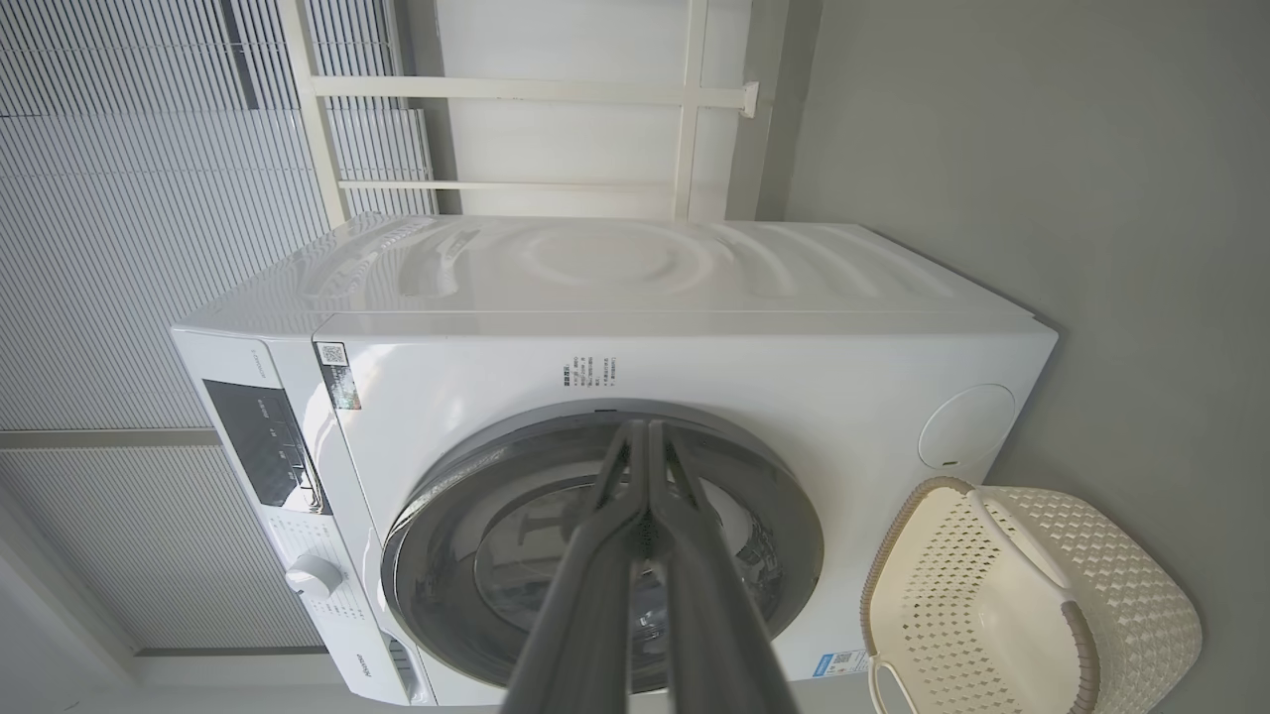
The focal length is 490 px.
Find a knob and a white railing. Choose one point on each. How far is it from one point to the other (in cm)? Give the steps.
Knob: pixel (315, 576), depth ≈ 53.9 cm
White railing: pixel (686, 95), depth ≈ 115.9 cm
Gap across the image ≈ 104.5 cm
Depth gap = 115.9 - 53.9 = 62.0 cm
Total distance = √(gap across the image² + depth gap²) = √(104.5² + 62.0²) = 121.5 cm
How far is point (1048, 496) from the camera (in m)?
0.46
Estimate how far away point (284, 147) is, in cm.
115.2
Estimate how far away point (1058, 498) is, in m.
0.45
